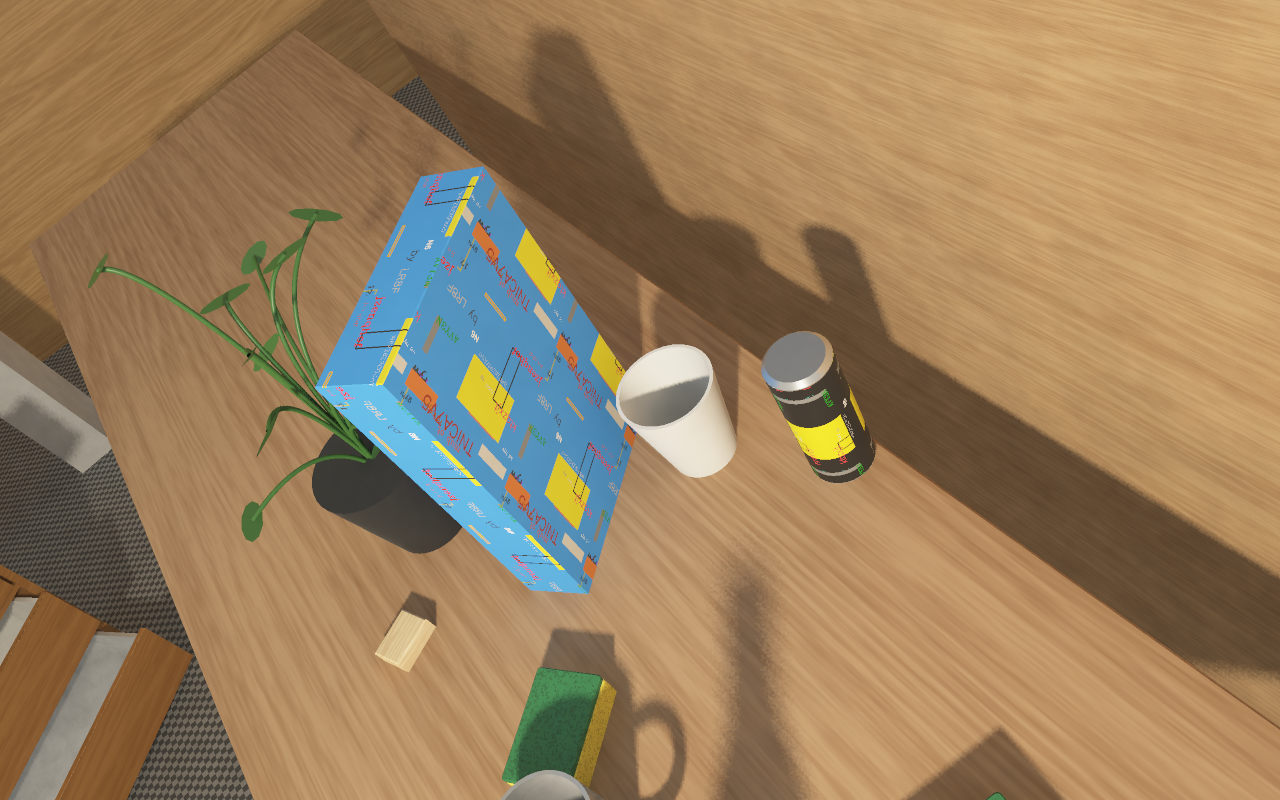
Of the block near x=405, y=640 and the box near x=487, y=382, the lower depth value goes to the box.
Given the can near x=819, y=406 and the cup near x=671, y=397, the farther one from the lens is the cup.
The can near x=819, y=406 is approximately 5 cm in width.
